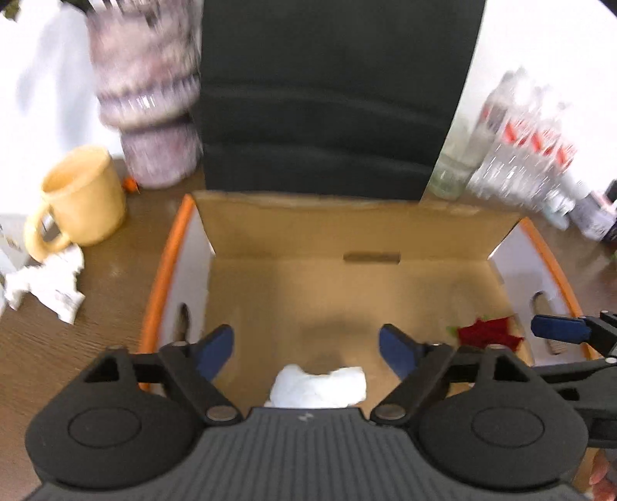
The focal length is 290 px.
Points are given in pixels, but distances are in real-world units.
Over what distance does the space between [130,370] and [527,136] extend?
1.576 feet

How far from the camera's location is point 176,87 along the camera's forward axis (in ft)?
0.789

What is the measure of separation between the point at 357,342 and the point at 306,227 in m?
0.102

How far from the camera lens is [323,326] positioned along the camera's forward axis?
22.8cm

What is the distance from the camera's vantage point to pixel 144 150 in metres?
0.283

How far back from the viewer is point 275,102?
0.806 feet

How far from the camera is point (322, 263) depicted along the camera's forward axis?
0.268 meters

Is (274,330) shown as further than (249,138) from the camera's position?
No

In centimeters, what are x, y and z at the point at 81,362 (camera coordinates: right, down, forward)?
(-19.2, 8.8, 17.6)

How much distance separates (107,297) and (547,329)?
376 mm

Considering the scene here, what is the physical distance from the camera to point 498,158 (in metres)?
0.339

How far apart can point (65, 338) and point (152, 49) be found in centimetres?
28.3

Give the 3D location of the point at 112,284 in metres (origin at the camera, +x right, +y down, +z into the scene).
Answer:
(-0.186, 0.026, 0.229)

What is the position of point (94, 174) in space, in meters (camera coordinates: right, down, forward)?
(-0.212, -0.083, 0.220)

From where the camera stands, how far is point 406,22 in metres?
0.179

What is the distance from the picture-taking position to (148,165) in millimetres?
299

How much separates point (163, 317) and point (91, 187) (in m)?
0.186

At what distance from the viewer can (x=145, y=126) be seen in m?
0.262

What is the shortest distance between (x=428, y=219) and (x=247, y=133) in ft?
0.634

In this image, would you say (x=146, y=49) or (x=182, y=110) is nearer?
(x=146, y=49)

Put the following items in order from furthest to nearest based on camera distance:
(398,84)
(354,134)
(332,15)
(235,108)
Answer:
(354,134) > (235,108) > (398,84) > (332,15)

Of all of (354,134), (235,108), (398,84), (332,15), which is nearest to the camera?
(332,15)

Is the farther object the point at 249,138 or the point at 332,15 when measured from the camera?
the point at 249,138
